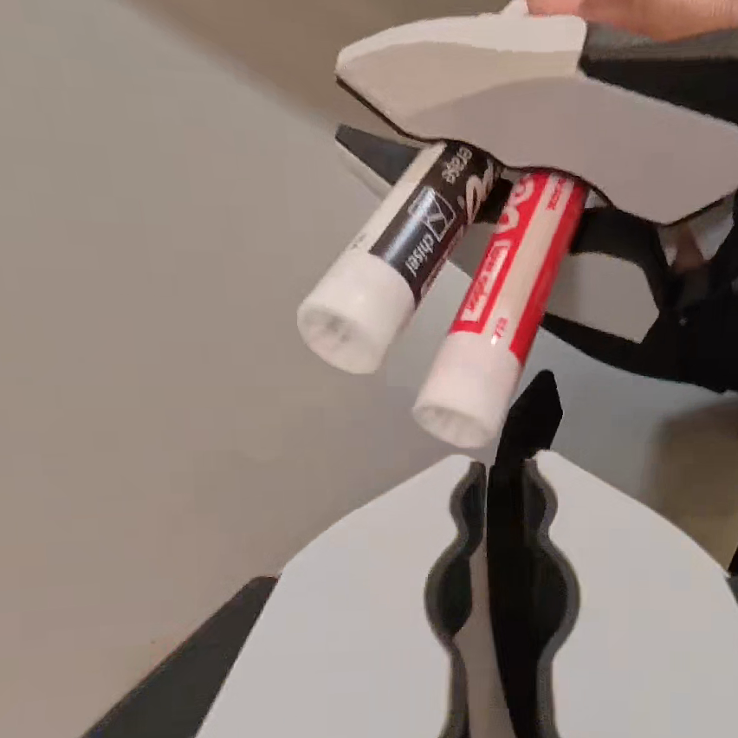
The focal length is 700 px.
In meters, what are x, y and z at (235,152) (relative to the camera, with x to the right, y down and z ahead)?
(-0.047, -0.080, 0.319)

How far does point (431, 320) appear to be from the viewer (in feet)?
0.974

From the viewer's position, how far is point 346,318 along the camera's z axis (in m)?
0.139

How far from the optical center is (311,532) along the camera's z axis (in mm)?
251

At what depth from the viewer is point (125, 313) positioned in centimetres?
28.2

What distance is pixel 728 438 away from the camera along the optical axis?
0.288 meters

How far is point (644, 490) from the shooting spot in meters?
0.273

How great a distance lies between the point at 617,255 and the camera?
0.571 feet

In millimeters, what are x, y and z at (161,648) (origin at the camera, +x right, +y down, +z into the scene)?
(-64, 92, 229)

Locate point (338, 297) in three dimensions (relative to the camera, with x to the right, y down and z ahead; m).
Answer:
(-0.004, -0.012, 0.141)

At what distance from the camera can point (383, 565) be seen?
96 mm

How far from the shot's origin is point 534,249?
0.156m
